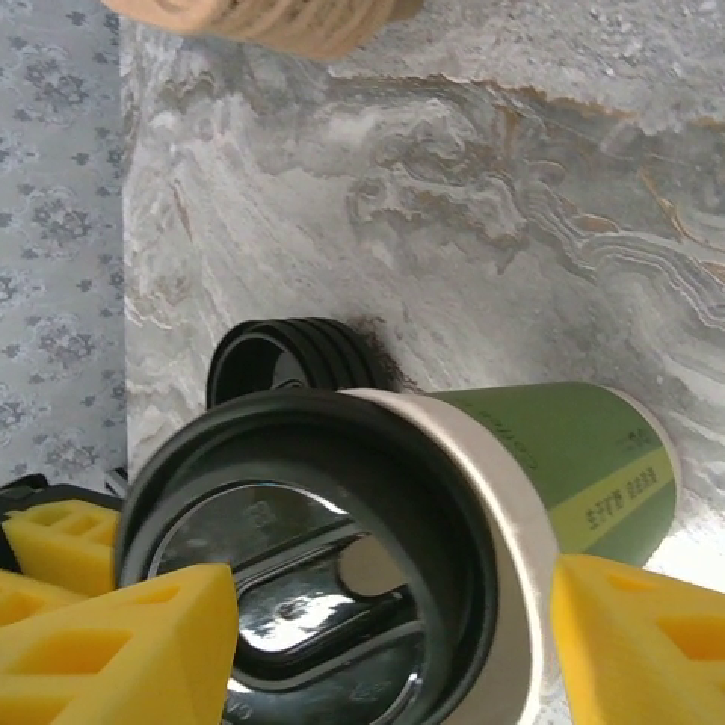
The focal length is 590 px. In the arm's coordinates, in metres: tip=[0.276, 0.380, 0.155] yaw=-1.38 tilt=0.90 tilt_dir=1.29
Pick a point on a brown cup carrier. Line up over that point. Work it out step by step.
Brown cup carrier: pixel (308, 29)
Where the gripper would land: (458, 558)
Gap right in the image ≈ -0.106 m
Gap up in the image ≈ 0.143 m
Image right, in the arm's axes = (cos(yaw), sin(yaw)) = (cos(-1.38), sin(-1.38)) = (0.190, -0.982)
Image up, in the arm's axes = (-sin(yaw), cos(yaw)) = (0.982, 0.190)
Move = gap right × image right + gap up × image up = -0.106 × (0.190, -0.982) + 0.143 × (0.982, 0.190) = (0.120, 0.131) m
Goal = tip + move = (0.276, 0.380) + (0.120, 0.131) = (0.396, 0.511) m
Length of the move = √(0.120² + 0.131²) = 0.178 m
Lined up before moving (within 0.02 m)? 0.178 ≥ 0.02, so no
